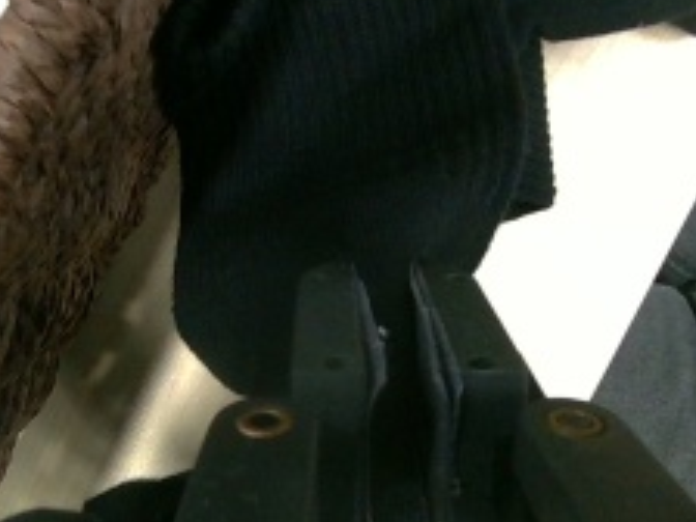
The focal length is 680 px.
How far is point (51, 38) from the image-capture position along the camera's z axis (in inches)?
2.60

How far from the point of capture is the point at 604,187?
0.706 feet

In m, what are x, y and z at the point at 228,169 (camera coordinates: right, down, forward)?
(-0.028, -0.021, 0.157)

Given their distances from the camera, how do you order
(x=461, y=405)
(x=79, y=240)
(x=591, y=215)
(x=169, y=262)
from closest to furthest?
(x=461, y=405) < (x=79, y=240) < (x=169, y=262) < (x=591, y=215)

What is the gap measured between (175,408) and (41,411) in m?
0.037

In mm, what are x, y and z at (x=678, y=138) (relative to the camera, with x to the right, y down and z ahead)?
(105, -39, 219)

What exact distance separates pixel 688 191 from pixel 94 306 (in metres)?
0.187

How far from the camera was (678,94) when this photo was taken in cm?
21.7

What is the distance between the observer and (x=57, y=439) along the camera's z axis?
0.187 meters

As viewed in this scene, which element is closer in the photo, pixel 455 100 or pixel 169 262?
pixel 455 100

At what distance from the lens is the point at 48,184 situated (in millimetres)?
86

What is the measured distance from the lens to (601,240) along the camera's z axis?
8.56 inches

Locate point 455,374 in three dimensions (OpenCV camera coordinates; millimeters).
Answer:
(13, 14, 81)

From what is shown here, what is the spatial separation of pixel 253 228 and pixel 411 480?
81 millimetres

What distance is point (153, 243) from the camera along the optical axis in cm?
18.6

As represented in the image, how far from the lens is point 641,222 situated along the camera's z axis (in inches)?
8.64

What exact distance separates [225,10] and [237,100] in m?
0.020

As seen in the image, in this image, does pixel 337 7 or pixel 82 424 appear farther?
pixel 82 424

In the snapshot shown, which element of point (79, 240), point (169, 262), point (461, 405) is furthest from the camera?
point (169, 262)

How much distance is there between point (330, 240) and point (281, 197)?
0.052ft

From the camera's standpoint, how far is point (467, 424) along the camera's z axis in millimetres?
81

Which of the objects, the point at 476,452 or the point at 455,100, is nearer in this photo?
the point at 476,452

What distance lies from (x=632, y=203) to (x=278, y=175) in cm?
12.4
